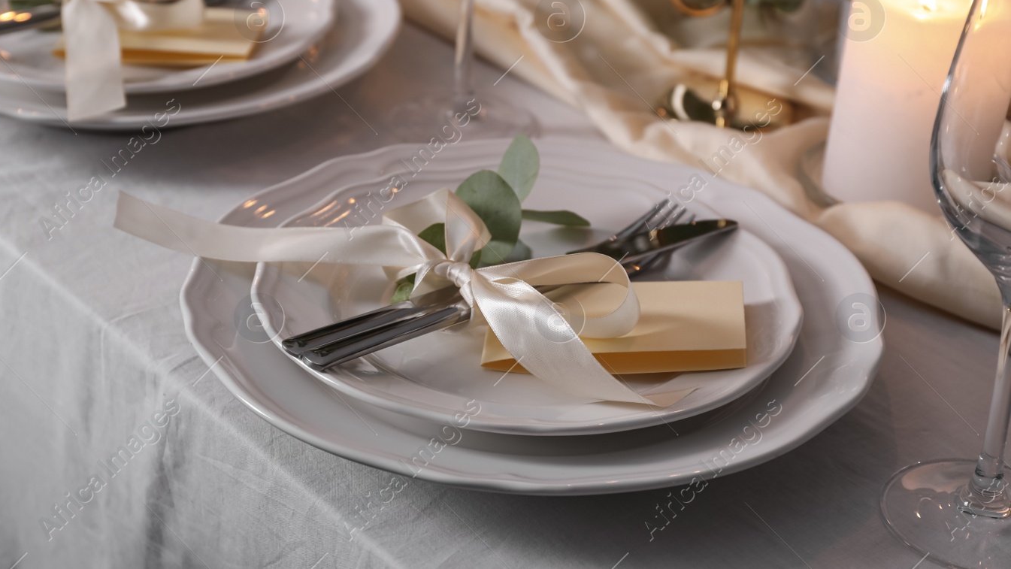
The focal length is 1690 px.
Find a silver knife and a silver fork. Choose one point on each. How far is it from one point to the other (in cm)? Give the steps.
Silver knife: at (458, 310), depth ≈ 68.4 cm
Silver fork: at (398, 310), depth ≈ 68.8 cm
Offset across the image ≈ 2.4 cm
Depth offset = 68.8 − 68.4 = 0.4 cm
Distance = √(offset across the image² + depth offset²) = √(2.4² + 0.4²) = 2.4 cm
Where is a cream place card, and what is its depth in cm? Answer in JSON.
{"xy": [661, 330], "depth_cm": 66.9}
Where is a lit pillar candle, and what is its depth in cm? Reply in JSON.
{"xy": [894, 82], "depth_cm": 79.7}
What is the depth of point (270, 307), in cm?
69.1
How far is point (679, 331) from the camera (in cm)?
66.8
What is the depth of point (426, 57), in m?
1.031
